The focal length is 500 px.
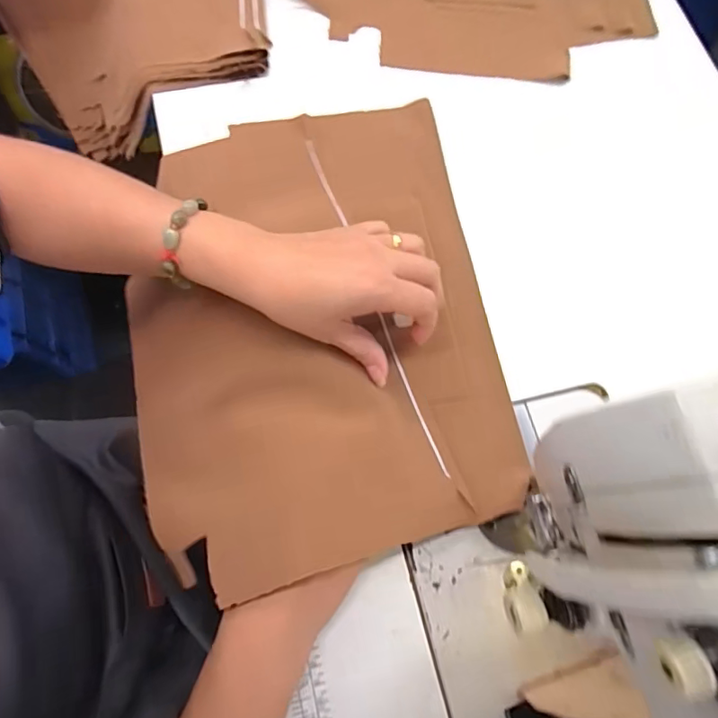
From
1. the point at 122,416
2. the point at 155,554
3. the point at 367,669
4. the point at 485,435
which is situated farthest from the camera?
the point at 122,416

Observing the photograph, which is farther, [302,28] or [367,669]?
[302,28]

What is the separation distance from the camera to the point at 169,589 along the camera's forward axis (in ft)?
1.447

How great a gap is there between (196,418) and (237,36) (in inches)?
13.28

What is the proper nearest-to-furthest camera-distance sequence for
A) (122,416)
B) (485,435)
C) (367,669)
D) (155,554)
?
(367,669) < (485,435) < (155,554) < (122,416)

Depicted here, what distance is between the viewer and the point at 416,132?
0.451 m

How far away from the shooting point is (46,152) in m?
0.324

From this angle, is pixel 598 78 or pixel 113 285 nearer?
pixel 598 78

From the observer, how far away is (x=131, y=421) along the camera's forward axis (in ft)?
1.553

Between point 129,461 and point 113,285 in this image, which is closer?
point 129,461

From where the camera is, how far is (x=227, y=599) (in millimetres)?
292

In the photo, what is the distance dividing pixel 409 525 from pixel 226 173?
1.042ft

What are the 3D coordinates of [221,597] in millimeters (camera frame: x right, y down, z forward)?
(-82, 139, 293)

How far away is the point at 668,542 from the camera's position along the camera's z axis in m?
0.180

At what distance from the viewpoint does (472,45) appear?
489 millimetres

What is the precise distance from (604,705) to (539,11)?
576mm

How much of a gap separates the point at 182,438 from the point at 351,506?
13.7 cm

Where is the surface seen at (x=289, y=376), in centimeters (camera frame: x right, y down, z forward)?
(-5.0, 1.3, 35.1)

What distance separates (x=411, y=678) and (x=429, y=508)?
105mm

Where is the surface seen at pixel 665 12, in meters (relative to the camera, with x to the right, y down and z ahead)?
(0.305, -0.349, 0.526)

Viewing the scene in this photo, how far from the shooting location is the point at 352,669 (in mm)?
329

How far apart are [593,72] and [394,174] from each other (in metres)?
0.229

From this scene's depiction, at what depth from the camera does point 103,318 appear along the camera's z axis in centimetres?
109.8
